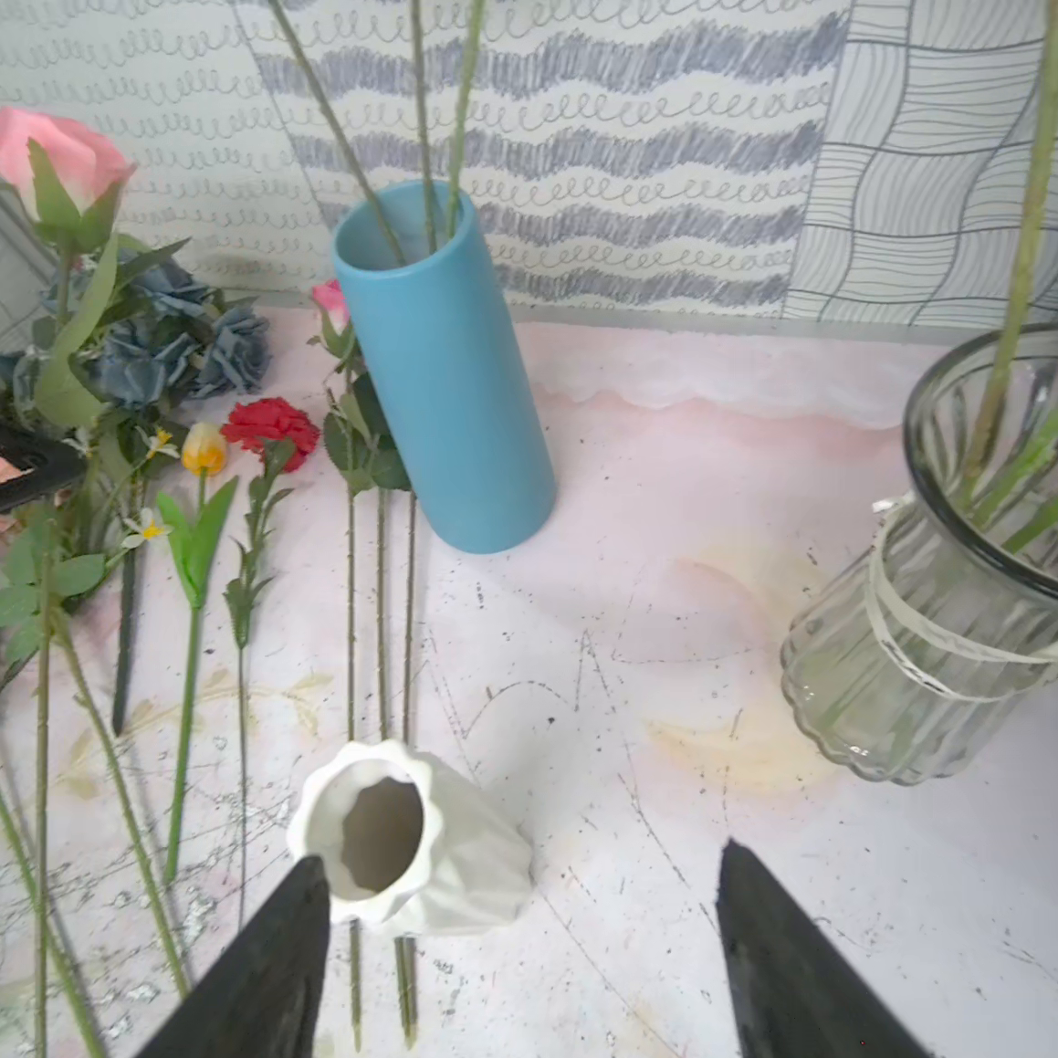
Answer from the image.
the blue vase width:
7.8 cm
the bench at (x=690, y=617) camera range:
39.6 cm
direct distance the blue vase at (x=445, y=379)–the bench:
21.1 cm
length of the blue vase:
21.4 cm
